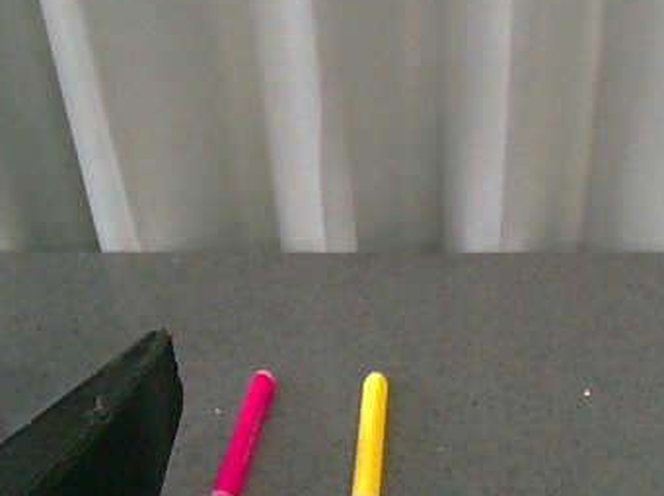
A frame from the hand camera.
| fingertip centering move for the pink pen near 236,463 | left: 4.5 in, down: 11.4 in |
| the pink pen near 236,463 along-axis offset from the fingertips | 8.9 in |
